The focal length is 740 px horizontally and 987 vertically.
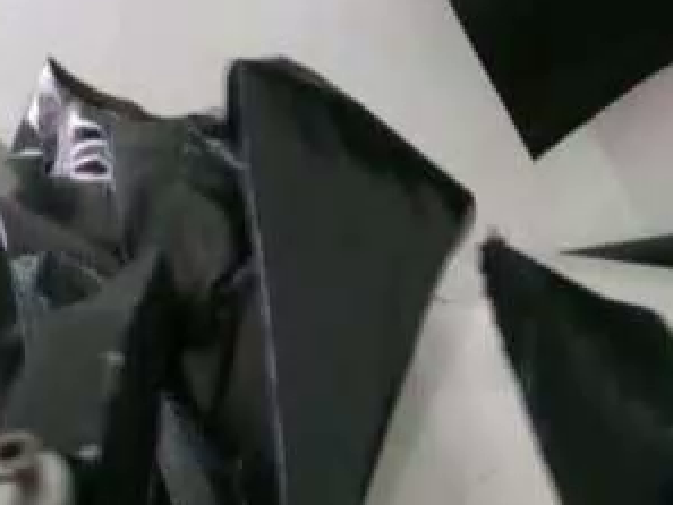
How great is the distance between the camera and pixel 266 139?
15.0cm

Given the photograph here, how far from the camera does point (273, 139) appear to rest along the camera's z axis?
151mm

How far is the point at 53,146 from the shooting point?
18.5 cm

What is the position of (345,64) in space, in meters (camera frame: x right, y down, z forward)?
(0.005, -0.113, 0.606)

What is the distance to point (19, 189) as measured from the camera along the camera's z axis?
187mm

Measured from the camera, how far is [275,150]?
0.150m

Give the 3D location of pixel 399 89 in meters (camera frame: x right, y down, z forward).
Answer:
(0.049, -0.098, 0.608)

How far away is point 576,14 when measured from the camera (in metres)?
0.471

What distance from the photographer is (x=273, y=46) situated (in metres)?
0.622

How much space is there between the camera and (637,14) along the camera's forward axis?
0.469 m

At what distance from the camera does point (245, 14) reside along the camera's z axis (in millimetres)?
608
